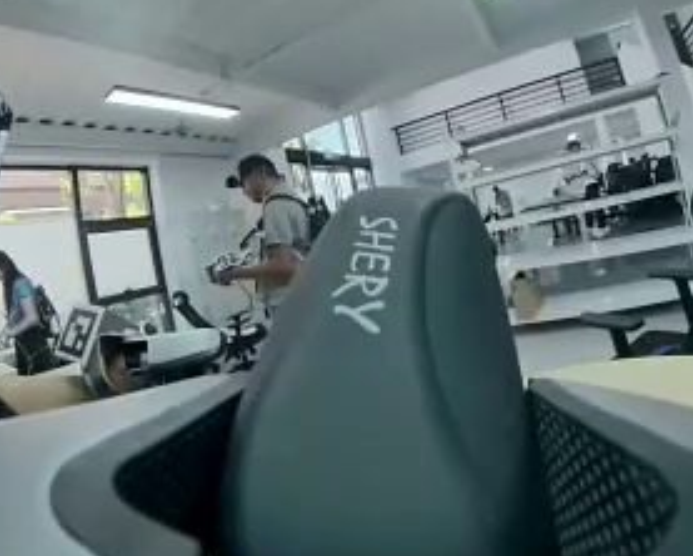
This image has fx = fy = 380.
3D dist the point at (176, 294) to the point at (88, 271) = 1.17m.
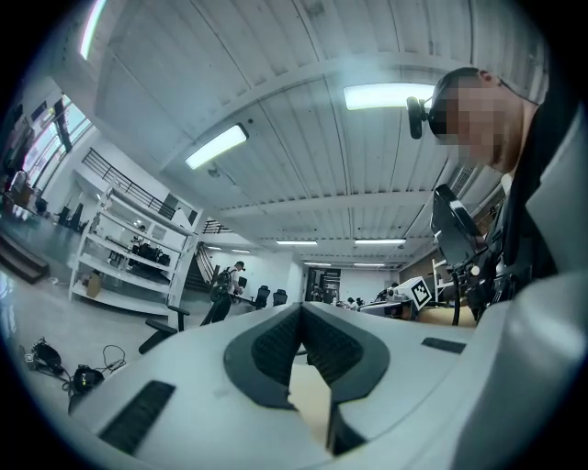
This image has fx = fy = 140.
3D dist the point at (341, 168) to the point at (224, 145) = 1.57m.
